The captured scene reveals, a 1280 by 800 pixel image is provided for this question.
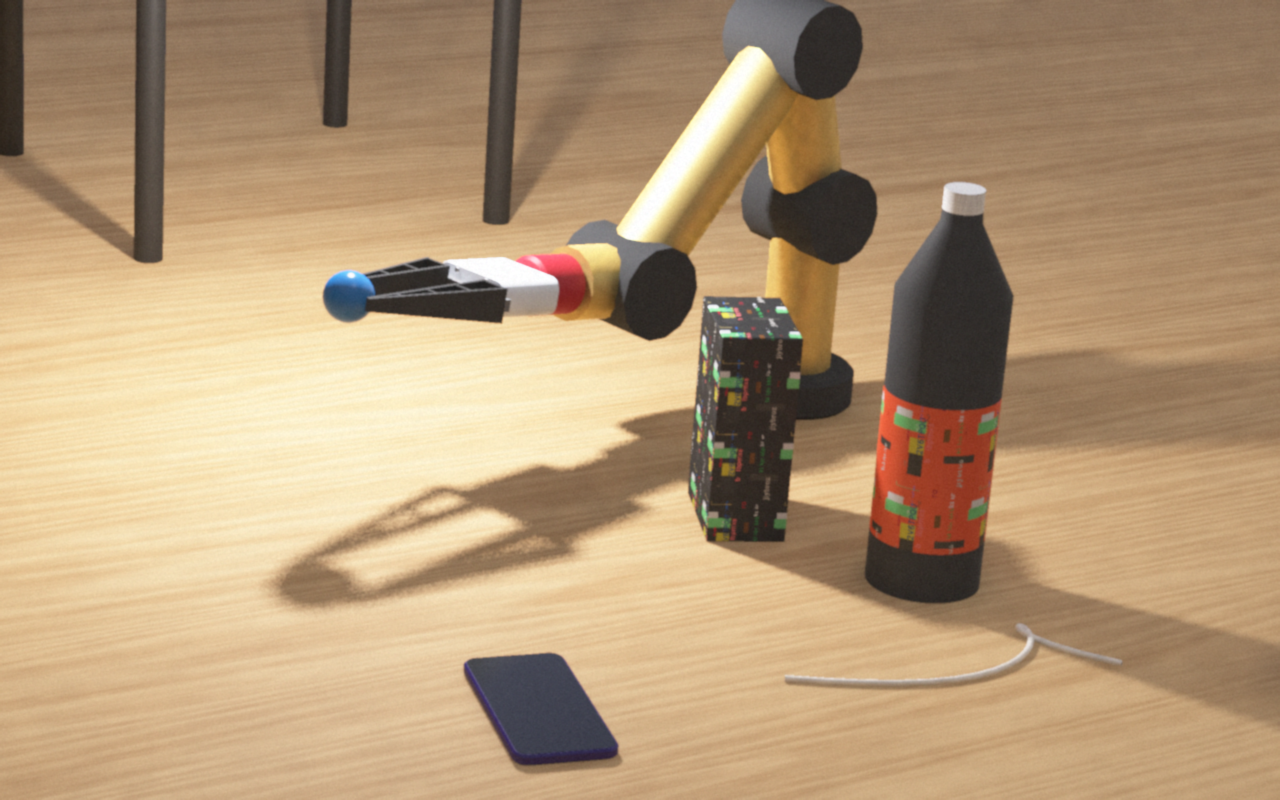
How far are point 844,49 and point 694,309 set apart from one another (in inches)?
17.31

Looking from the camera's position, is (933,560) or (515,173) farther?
(515,173)

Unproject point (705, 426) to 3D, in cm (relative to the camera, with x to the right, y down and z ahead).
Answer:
(5.1, 2.1, 233.1)

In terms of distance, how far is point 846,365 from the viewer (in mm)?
2619

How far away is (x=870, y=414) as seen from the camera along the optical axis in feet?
8.56

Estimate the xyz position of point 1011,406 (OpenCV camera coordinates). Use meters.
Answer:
(0.330, 0.006, 2.652)

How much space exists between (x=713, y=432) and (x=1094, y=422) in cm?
47.9

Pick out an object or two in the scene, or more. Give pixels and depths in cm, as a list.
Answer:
- bottle (940, 410): 218.5 cm

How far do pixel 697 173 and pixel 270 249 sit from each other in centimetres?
62.6

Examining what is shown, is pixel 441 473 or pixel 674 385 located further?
pixel 674 385

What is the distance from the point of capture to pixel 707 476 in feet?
7.61

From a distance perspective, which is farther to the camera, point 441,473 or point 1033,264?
point 1033,264

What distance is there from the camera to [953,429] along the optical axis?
2190mm

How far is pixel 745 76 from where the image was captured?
2461 mm

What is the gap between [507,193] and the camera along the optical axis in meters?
3.04

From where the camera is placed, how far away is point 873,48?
388.1 centimetres

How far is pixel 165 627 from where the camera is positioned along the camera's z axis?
6.921 ft

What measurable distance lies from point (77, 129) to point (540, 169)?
1.674 feet
